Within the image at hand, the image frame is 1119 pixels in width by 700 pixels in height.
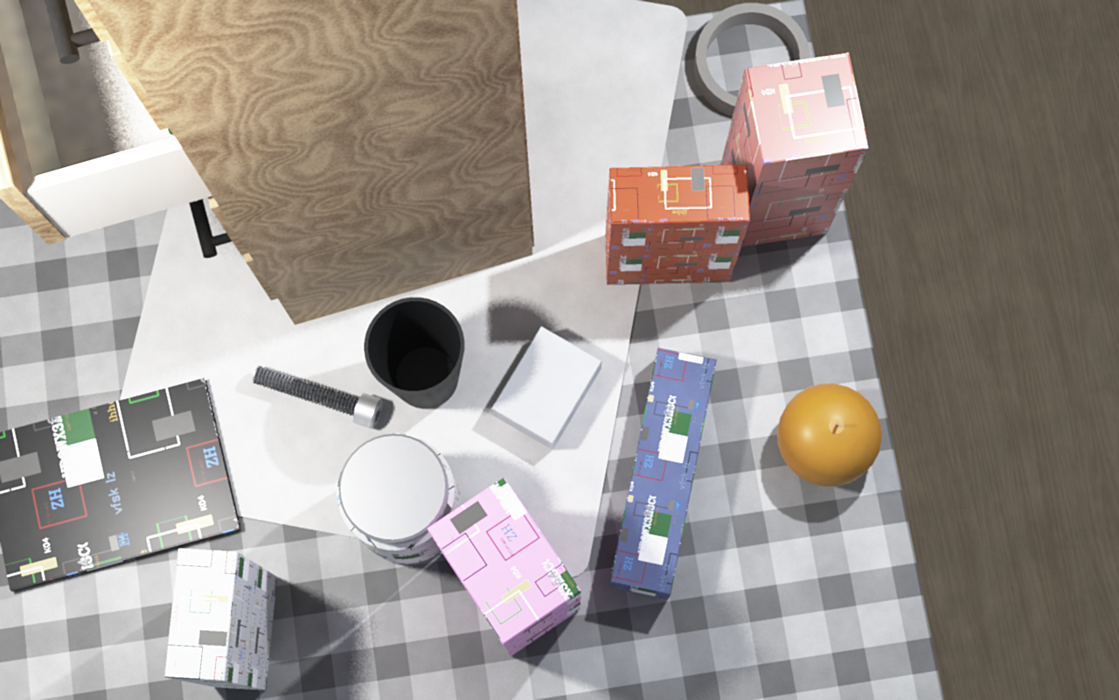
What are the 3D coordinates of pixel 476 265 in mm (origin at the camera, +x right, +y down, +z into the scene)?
(-66, -67, 1381)

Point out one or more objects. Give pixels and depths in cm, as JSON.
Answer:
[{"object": "cup", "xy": [415, 351], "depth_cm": 138.0}]

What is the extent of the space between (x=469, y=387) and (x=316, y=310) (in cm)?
13.4

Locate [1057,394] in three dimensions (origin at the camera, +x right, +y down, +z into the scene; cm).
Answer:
(64.1, 5.7, 224.4)

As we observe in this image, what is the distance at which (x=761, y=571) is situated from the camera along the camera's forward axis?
1.344 metres

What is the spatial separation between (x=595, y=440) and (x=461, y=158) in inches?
12.38

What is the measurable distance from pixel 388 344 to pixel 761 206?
300mm

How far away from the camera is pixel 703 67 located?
141.3 cm

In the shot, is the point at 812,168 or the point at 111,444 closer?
the point at 812,168

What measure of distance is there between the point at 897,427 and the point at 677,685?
98.6 centimetres

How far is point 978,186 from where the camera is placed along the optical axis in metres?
2.309

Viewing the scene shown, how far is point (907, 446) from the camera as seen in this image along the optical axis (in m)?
2.230

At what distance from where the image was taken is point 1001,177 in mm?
2311

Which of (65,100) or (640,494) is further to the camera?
(640,494)

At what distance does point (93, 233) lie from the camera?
1.410 metres

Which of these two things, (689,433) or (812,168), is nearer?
(812,168)

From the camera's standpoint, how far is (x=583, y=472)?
1.361m

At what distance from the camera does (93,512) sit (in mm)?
1345
